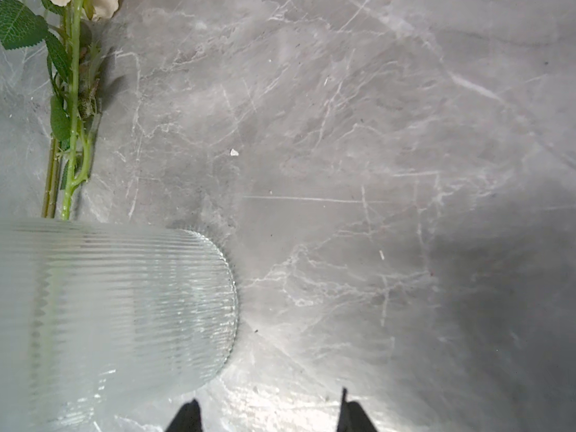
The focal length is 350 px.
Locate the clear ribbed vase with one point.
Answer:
[15,330]

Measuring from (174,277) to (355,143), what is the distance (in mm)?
105

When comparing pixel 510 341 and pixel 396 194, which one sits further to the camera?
pixel 396 194

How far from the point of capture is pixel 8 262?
0.11m

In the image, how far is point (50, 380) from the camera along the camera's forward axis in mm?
116

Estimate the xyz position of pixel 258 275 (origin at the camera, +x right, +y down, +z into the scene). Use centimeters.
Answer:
(-1.6, 3.0, 18.6)

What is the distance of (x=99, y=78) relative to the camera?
10.75 inches

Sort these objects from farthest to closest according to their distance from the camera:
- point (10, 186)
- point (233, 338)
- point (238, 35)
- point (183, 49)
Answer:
1. point (10, 186)
2. point (183, 49)
3. point (238, 35)
4. point (233, 338)

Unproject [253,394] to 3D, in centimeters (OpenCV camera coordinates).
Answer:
(-1.8, 8.6, 17.8)

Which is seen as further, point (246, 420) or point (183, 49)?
point (183, 49)

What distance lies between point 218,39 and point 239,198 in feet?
0.33

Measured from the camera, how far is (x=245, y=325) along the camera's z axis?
18.6cm

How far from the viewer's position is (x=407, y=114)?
16.3 cm

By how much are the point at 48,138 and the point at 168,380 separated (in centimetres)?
25.3

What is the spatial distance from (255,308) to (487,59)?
0.15 metres

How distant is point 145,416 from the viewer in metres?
0.21

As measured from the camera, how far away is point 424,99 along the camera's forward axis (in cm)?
16.0

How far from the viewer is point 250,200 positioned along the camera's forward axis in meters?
0.19
